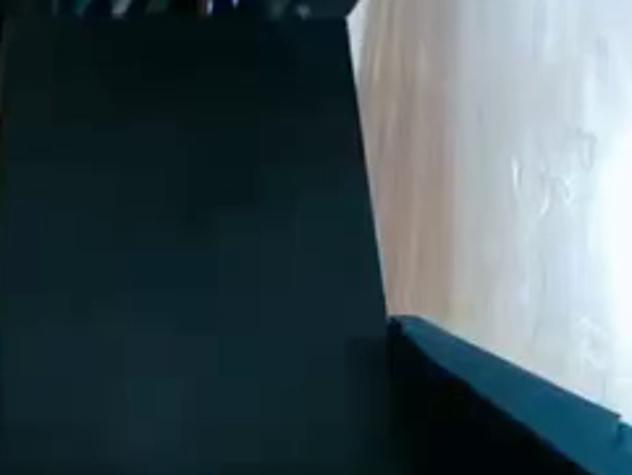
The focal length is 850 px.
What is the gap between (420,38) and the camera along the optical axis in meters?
0.216

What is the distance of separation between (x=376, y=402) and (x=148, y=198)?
1.40 inches

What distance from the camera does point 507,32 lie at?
230 millimetres

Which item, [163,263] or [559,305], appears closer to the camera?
[163,263]

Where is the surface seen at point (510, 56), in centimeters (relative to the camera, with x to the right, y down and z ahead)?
(4.7, -4.5, 22.7)

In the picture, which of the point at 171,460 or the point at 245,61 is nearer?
the point at 171,460

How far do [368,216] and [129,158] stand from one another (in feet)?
0.099

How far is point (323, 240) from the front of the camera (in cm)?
10.5

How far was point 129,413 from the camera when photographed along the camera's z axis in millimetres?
89

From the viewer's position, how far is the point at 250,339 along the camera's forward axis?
97mm

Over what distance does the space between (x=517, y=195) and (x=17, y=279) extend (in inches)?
5.57

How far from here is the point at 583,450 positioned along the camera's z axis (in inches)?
3.03

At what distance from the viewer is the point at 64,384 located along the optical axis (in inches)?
3.49

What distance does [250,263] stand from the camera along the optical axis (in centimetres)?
10.1

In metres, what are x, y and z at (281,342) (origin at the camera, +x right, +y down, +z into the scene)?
(-0.004, 0.012, 0.097)

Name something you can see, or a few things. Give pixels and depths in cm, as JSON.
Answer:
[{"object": "lid", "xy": [187, 326], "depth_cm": 9.6}]

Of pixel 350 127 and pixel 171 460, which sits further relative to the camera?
pixel 350 127

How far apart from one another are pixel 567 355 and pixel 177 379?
0.414 feet
